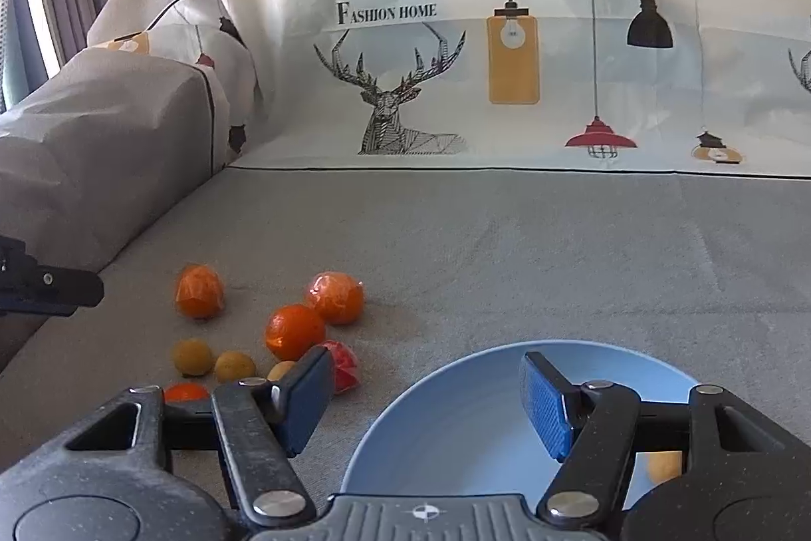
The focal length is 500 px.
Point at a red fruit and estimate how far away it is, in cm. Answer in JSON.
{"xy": [349, 365], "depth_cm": 27.6}
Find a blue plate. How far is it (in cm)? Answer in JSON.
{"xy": [456, 434], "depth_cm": 24.4}
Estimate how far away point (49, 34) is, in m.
0.602
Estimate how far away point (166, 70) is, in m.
0.450
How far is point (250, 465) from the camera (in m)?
0.065
